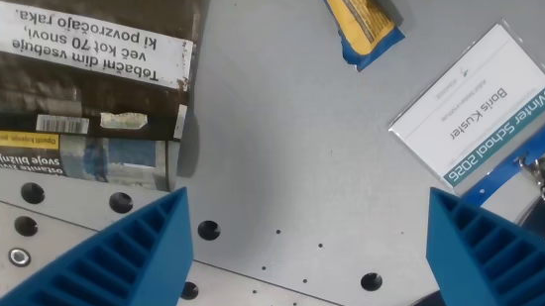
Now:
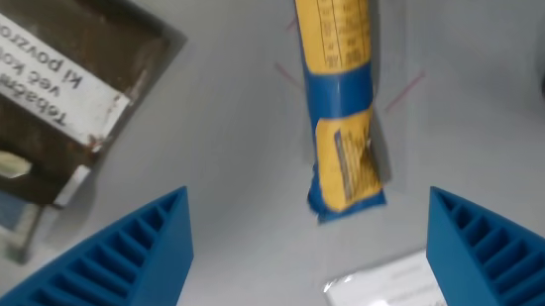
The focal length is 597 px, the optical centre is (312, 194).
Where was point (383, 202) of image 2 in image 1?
[403, 37]
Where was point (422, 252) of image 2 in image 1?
[454, 66]
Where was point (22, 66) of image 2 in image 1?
[114, 49]
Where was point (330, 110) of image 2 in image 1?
out of view
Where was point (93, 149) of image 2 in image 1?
[183, 89]
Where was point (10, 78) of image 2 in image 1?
[110, 61]
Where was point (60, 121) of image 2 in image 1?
[154, 78]
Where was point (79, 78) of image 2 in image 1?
[154, 41]
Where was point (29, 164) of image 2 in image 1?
[145, 116]
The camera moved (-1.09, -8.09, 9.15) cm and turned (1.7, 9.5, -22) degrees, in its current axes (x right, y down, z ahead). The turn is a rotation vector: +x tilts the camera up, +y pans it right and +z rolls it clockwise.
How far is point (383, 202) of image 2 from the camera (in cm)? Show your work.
Same point in image 1: (403, 37)
Lens distortion: small
Corrected for the turn = (403, 37) rotated by (-1.7, -9.5, 22) degrees = (353, 84)
Disparity in y = 84 - 202 = -118 px
Pixels from centre = 84 - 194 = -110 px
Depth = (focal length * move down - pixels from centre * move ahead) / disparity = (597 * (-8.09) - (-110) * 9.15) / (-118) = (-4829.73 - (-1006.5)) / (-118) = -3823.23 / (-118) = 32.4 cm
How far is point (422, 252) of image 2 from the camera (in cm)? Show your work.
Same point in image 1: (454, 66)
Lens distortion: small
Corrected for the turn = (454, 66) rotated by (-1.7, -9.5, 22) degrees = (387, 129)
Disparity in y = 129 - 252 = -123 px
Pixels from centre = 129 - 194 = -65 px
Depth = (focal length * move down - pixels from centre * move ahead) / disparity = (597 * (-8.09) - (-65) * 9.15) / (-123) = (-4829.73 - (-594.75)) / (-123) = -4234.98 / (-123) = 34.4 cm
